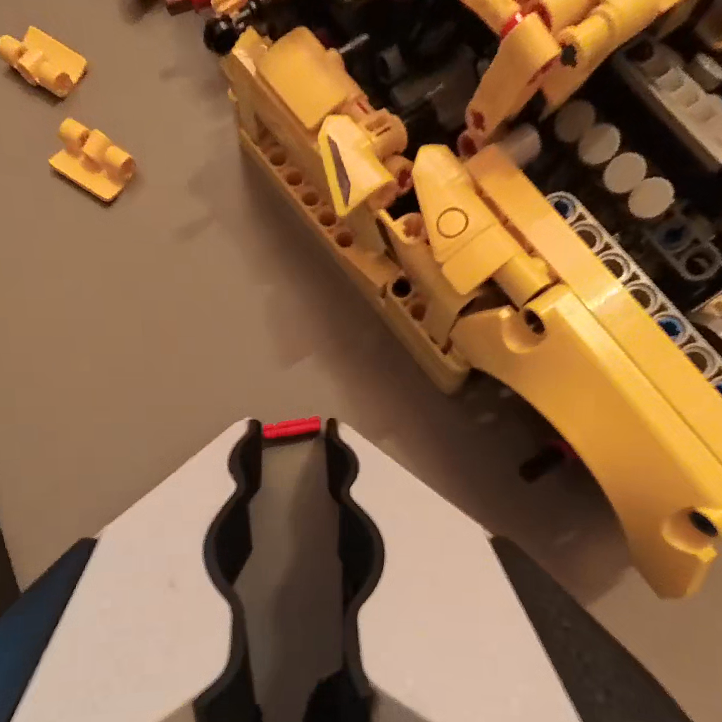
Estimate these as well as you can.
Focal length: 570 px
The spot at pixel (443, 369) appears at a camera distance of 15cm.
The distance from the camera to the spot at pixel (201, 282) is 17cm.
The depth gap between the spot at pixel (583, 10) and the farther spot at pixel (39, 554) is 2cm.
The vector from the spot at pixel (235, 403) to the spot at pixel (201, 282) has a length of 4cm.
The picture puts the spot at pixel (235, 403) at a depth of 16cm.
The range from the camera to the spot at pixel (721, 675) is 13cm.
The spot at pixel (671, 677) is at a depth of 13cm.
